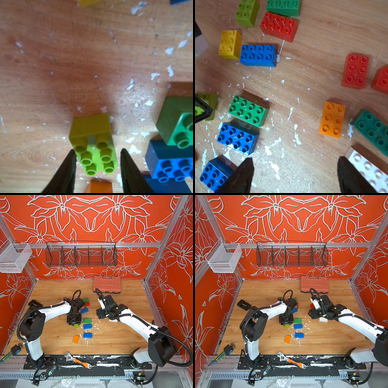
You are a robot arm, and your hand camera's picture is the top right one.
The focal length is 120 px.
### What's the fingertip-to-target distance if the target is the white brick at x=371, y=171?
14.0 cm

